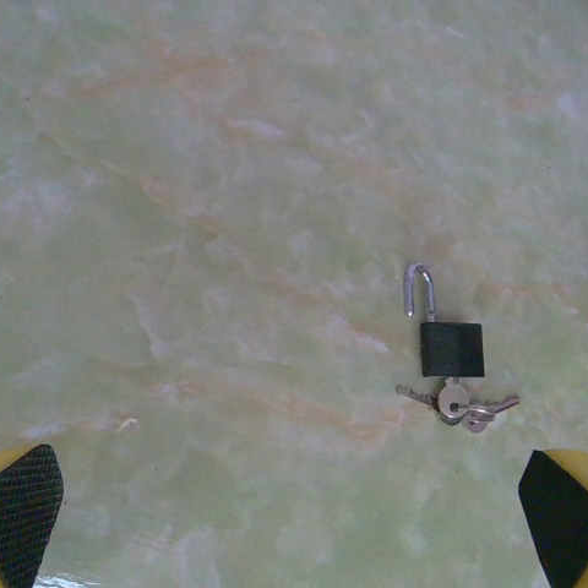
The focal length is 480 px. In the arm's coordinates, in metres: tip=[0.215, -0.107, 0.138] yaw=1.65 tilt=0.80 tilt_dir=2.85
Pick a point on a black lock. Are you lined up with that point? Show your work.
Black lock: at (452, 349)
Where the gripper would land if lowered straight down: (194, 419)
Offset right in the picture ≈ 0.126 m
Offset up in the picture ≈ 0.034 m
Picture right, in the arm's axes = (cos(yaw), sin(yaw)) = (cos(1.65), sin(1.65)) = (-0.079, 0.997)
Picture up, in the arm's axes = (-sin(yaw), cos(yaw)) = (-0.997, -0.079)
Move = offset right * picture right + offset up * picture up = 0.126 * (-0.079, 0.997) + 0.034 * (-0.997, -0.079) = (-0.044, 0.123) m
New position = tip + move = (0.215, -0.107) + (-0.044, 0.123) = (0.171, 0.016) m
Distance to move = sqrt((-0.044)^2 + 0.123^2) = 0.131 m
Lined up (within 0.02 m)? 0.131 >= 0.02, so no
